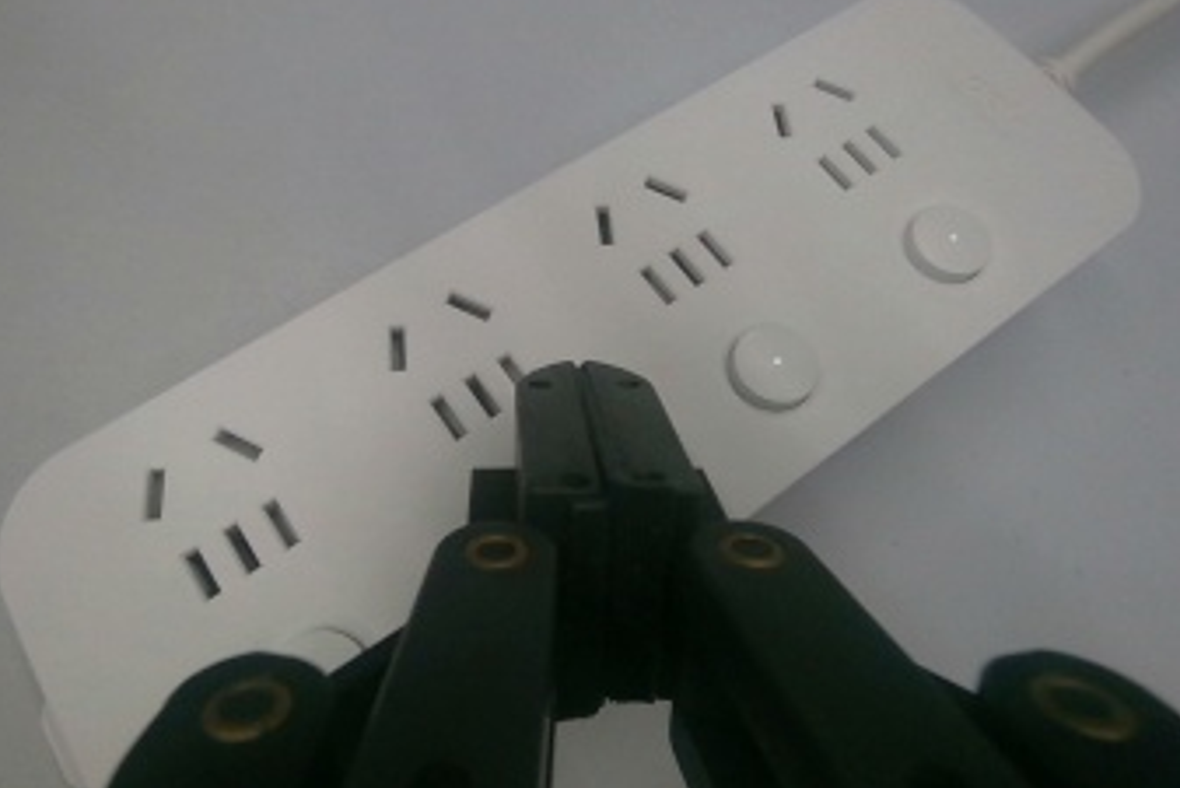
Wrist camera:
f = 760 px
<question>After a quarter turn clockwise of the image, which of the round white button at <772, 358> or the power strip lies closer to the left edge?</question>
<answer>The round white button</answer>
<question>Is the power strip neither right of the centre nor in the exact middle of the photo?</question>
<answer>No</answer>
